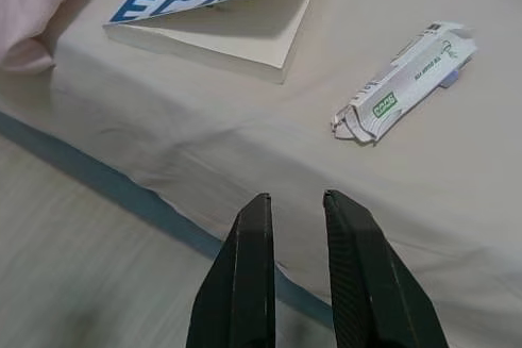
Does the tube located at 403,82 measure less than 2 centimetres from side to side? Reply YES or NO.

NO.

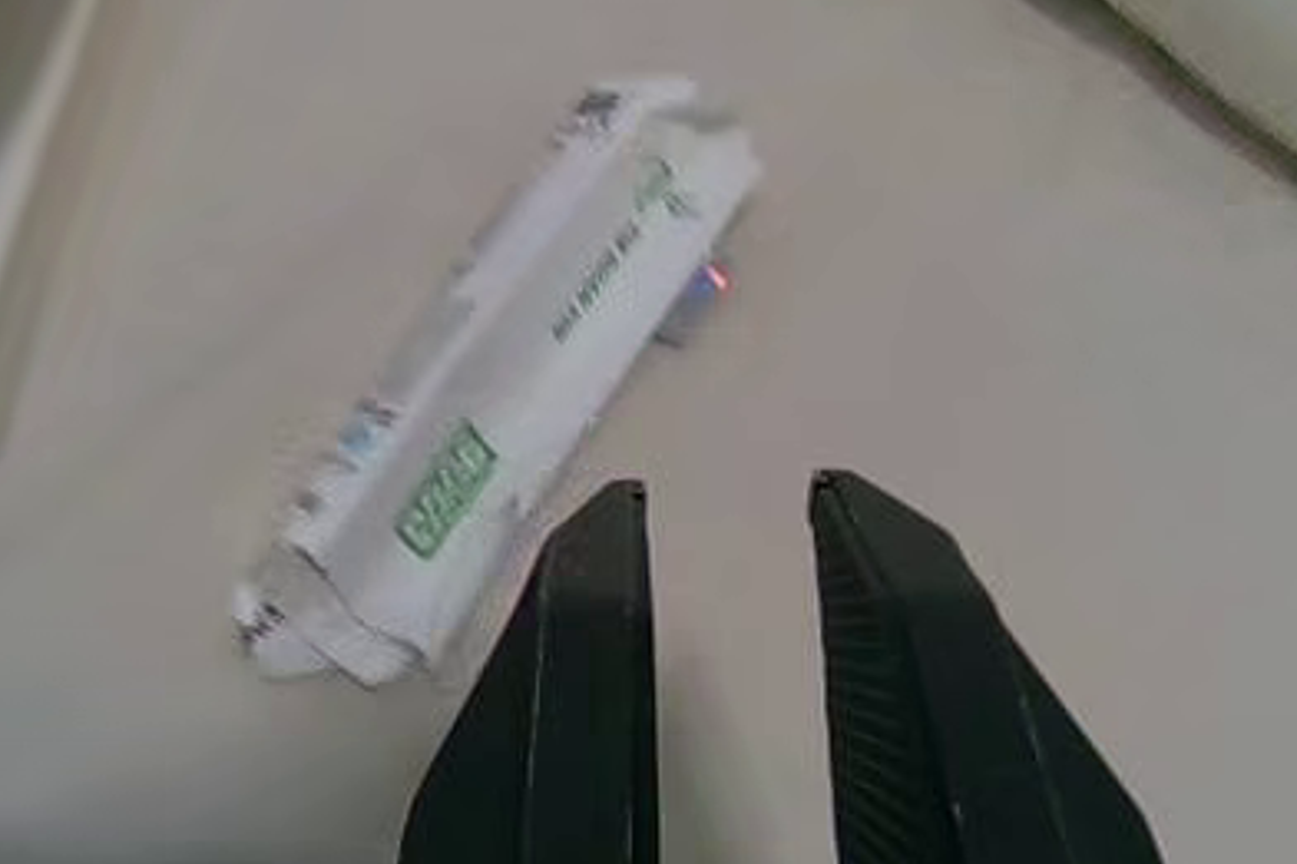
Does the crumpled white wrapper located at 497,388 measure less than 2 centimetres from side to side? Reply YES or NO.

NO.

